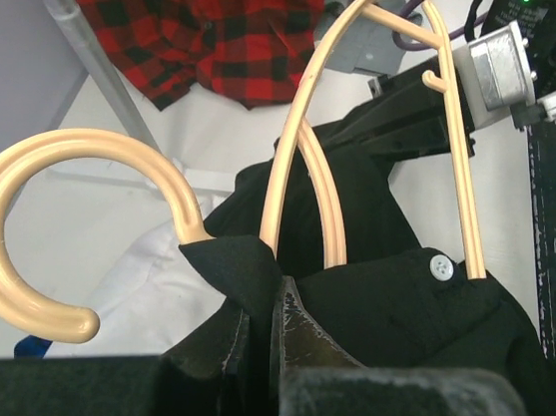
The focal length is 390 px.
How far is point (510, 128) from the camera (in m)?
0.528
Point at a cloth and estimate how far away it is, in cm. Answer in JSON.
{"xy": [235, 35], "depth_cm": 61.7}
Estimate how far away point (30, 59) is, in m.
0.599
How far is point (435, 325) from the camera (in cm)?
15.0
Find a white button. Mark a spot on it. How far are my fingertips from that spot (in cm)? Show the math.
Where the fingertips would meet: at (267, 286), depth ≈ 14.8 cm
White button: at (440, 264), depth ≈ 16.6 cm
Ahead = object depth - fingertip depth = 16.6 - 14.8 = 1.8 cm
Right of the fingertips ≈ 7.3 cm
Down from the fingertips ≈ -0.6 cm
Straight-line distance = √(ahead² + right² + down²) = √(1.8² + 7.3² + (-0.6)²) = 7.5 cm
